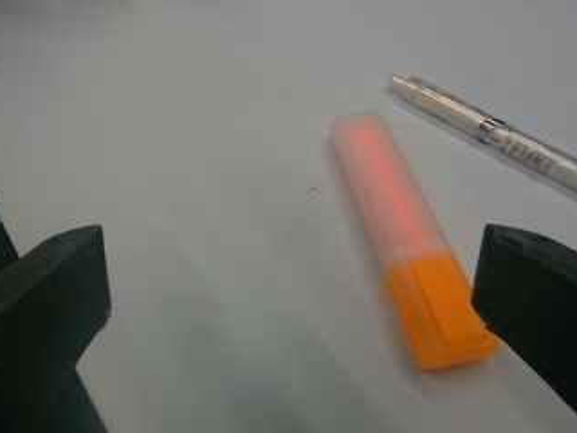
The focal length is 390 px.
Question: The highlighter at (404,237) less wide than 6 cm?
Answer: yes

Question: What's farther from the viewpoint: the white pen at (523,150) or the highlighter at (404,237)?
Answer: the white pen

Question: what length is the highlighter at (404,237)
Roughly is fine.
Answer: around 11 cm

